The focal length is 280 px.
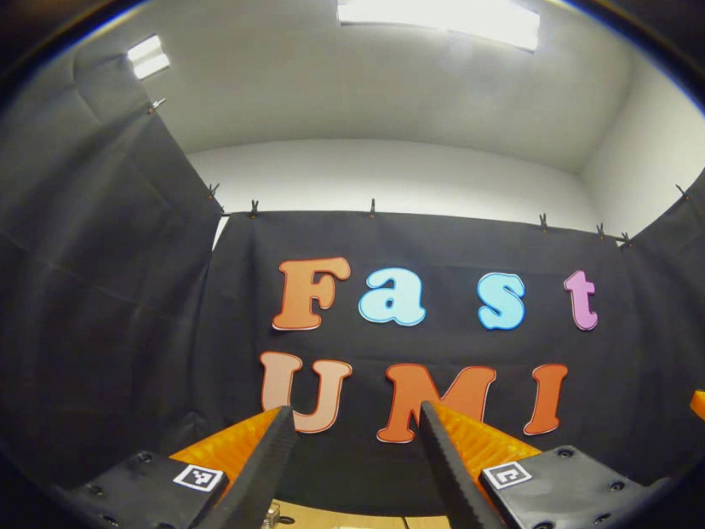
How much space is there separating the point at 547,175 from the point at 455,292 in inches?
77.60

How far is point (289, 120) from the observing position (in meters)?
1.99

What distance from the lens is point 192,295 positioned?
34.13 inches

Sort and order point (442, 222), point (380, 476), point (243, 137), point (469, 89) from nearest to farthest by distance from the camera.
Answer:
point (380, 476)
point (442, 222)
point (469, 89)
point (243, 137)

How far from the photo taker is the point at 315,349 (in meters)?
0.81

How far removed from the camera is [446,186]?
5.719 feet

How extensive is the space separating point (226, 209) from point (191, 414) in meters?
1.05

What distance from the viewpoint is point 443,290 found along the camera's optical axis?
0.84 meters

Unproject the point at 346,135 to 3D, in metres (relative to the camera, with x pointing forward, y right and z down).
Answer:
(2.166, -0.046, -1.296)

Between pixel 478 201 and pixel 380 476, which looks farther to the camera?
pixel 478 201

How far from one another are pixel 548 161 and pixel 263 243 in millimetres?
2731

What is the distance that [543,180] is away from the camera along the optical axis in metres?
1.79

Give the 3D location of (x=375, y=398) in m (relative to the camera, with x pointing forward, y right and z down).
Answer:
(0.717, 0.071, 0.449)

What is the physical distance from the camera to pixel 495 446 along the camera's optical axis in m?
0.07

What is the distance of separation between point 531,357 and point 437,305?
0.38 m

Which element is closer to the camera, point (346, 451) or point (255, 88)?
point (346, 451)

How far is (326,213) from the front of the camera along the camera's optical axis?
1.06 metres

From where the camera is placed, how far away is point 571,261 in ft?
2.67

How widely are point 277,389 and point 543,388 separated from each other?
872 mm

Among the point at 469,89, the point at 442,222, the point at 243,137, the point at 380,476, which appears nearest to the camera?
the point at 380,476

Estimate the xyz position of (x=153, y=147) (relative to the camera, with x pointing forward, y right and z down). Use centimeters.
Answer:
(60.2, -61.2, -42.7)

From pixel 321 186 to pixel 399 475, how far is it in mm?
1848

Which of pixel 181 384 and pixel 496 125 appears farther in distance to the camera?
pixel 496 125
